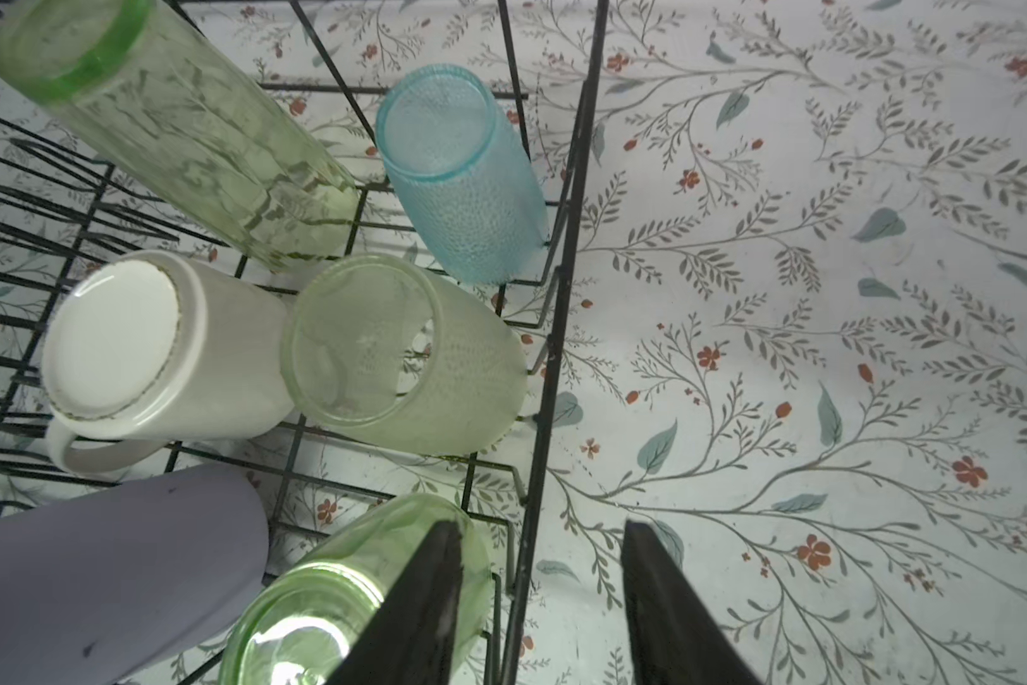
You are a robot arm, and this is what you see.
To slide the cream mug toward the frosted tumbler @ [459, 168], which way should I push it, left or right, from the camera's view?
right

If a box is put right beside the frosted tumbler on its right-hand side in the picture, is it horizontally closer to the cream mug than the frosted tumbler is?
no

